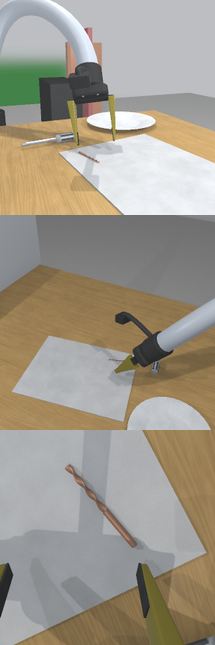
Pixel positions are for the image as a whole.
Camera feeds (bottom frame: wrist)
**Using depth, how far is the point at (195,435) from the point at (55,446) (millimeters)? Leave out the unit.**
84

**Let me know the depth of the point at (112,506). [millimeters] Leave out the unit.**
149

**Between the point at (20,466) and the point at (117,482), what's the distance (millimeters)? Leave out the unit.**
64

**How far into the scene is the point at (117,482), counting from the camera (millimeters)? Leave out the unit.**
146

**i need the depth for the point at (55,446)
[millimeters] Leave out the unit.**
143

**Need depth of the point at (61,466) from the camera. [millimeters] Leave out the unit.**
145

**Less than 200 mm from the camera: is that where the point at (195,435) is?**
yes

